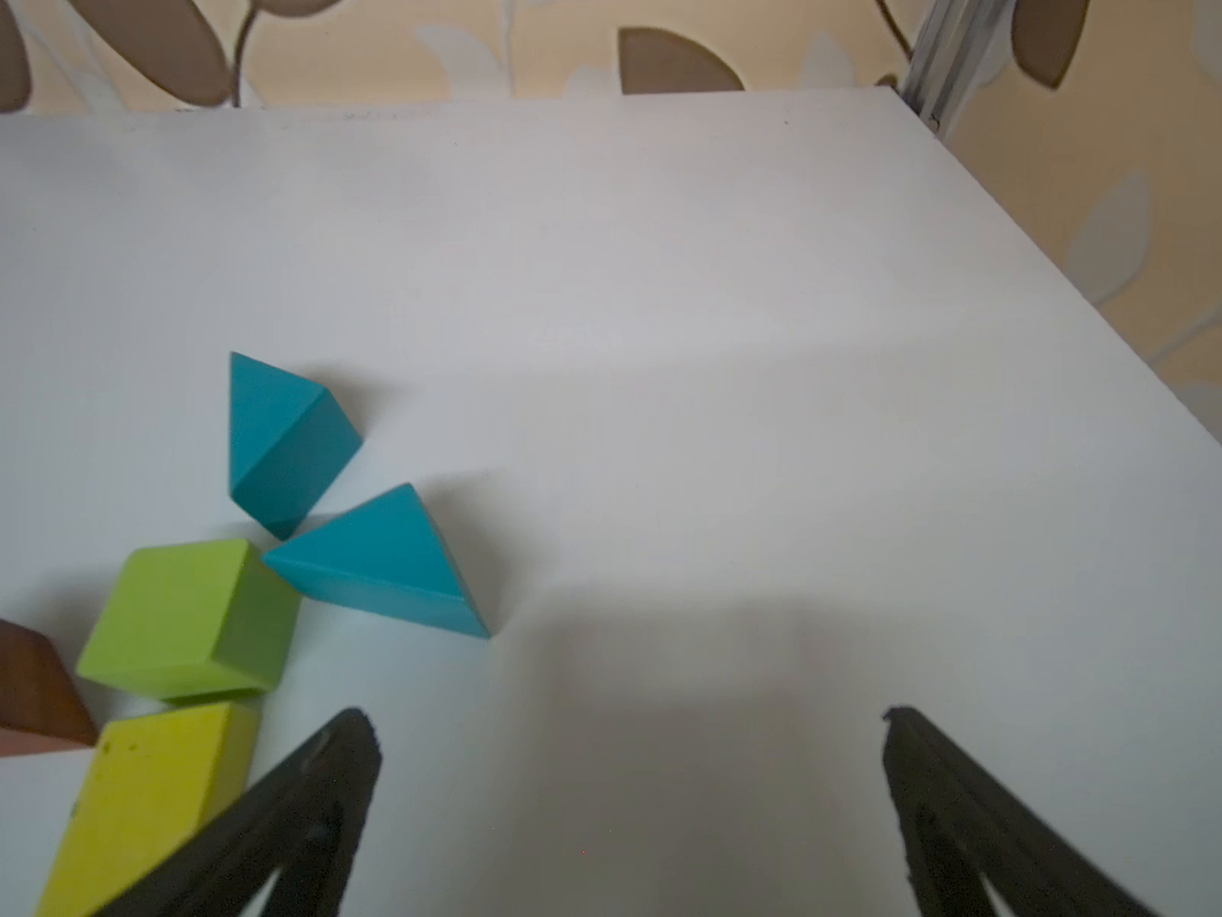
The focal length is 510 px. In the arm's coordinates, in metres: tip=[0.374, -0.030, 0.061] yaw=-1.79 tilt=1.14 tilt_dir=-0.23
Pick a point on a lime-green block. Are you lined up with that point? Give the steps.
Lime-green block: pixel (195, 625)
Where the gripper would land if lowered vertically: (620, 787)
Error right in the image: about -0.108 m
Error up in the image: about 0.028 m
Image right, in the arm's axes = (cos(yaw), sin(yaw)) = (cos(-1.79), sin(-1.79)) = (-0.217, -0.976)
Image up, in the arm's axes = (-sin(yaw), cos(yaw)) = (0.976, -0.217)
Move = error right * image right + error up * image up = -0.108 * (-0.217, -0.976) + 0.028 * (0.976, -0.217) = (0.051, 0.099) m
Goal = tip + move = (0.374, -0.030) + (0.051, 0.099) = (0.425, 0.069) m
Length of the move = sqrt(0.051^2 + 0.099^2) = 0.111 m
Lined up (within 0.02 m)? 0.111 >= 0.02, so no
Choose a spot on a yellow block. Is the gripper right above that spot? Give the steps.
Yellow block: pixel (170, 762)
Where the gripper would land if lowered vertically: (620, 787)
Error right in the image: about -0.112 m
Error up in the image: about 0.003 m
Image right, in the arm's axes = (cos(yaw), sin(yaw)) = (cos(-1.79), sin(-1.79)) = (-0.217, -0.976)
Image up, in the arm's axes = (-sin(yaw), cos(yaw)) = (0.976, -0.217)
Move = error right * image right + error up * image up = -0.112 * (-0.217, -0.976) + 0.003 * (0.976, -0.217) = (0.027, 0.109) m
Goal = tip + move = (0.374, -0.030) + (0.027, 0.109) = (0.401, 0.079) m
Length of the move = sqrt(0.027^2 + 0.109^2) = 0.112 m
Lined up (within 0.02 m)? 0.112 >= 0.02, so no
